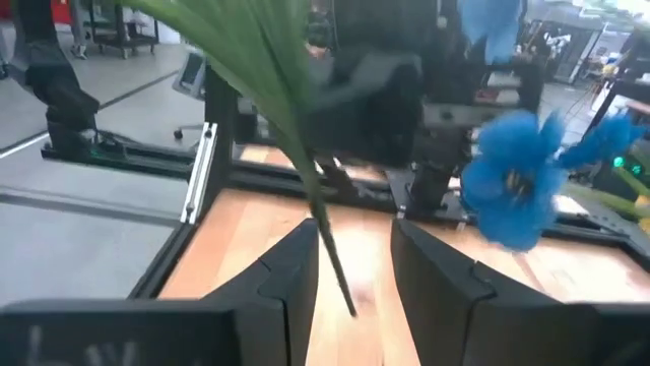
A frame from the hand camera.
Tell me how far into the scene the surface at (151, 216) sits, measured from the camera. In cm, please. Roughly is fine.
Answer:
168 centimeters
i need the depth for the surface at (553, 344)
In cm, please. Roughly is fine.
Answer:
4 centimeters
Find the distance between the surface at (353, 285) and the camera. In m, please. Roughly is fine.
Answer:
0.40 meters
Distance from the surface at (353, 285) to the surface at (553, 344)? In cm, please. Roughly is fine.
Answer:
38 centimeters
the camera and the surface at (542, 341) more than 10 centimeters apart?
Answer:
no
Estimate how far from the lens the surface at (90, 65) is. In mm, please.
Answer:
3513 millimeters
